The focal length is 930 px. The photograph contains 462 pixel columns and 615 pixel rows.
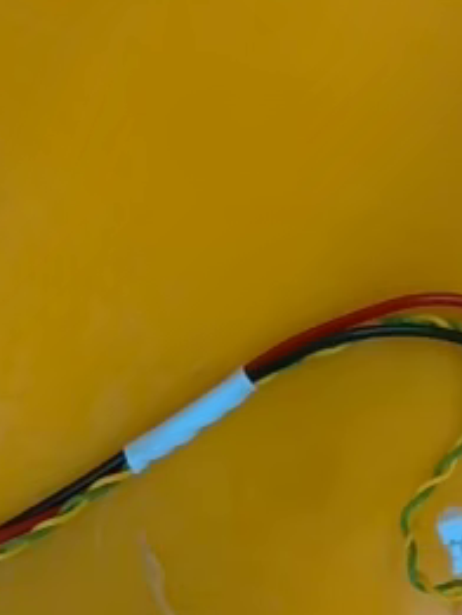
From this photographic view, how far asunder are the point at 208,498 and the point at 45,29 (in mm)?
77

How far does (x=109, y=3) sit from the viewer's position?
0.425ft

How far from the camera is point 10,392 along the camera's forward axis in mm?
147

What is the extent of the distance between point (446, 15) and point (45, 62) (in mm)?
56

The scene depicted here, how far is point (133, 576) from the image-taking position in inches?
6.22

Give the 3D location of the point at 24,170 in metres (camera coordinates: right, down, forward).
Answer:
(-0.030, -0.020, 0.137)

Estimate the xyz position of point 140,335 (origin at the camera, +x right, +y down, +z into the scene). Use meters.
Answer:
(-0.014, 0.005, 0.144)

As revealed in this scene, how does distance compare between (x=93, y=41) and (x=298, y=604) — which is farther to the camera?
(x=298, y=604)

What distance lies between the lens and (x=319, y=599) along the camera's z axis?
0.159 meters

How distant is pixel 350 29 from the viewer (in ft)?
0.429

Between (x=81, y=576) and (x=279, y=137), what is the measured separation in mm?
81

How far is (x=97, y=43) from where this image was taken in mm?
131

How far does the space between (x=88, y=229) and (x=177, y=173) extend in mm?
16

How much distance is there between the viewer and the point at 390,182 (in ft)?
0.450

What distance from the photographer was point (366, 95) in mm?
133

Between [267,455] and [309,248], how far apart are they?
0.115 feet

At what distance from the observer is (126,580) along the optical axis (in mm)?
158

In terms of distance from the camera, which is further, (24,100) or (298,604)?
(298,604)

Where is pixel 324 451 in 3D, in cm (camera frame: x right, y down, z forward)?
(1.5, 2.3, 15.0)

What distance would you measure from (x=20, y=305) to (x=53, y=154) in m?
0.024
